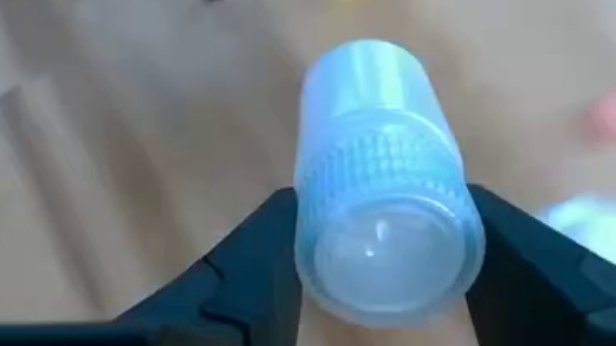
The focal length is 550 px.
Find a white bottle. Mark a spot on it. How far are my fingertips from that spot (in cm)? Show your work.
Where the fingertips would meet: pixel (383, 210), depth ≈ 10.9 cm
White bottle: pixel (390, 244), depth ≈ 8.5 cm
Ahead = object depth - fingertip depth = 8.5 - 10.9 = -2.4 cm
Right of the fingertips ≈ -0.1 cm
Down from the fingertips ≈ 0.1 cm
Total distance = sqrt(ahead^2 + right^2 + down^2) = sqrt((-2.4)^2 + (-0.1)^2 + 0.1^2) = 2.4 cm
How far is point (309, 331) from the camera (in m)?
0.395
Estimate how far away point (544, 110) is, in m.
0.294
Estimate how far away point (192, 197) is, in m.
0.418
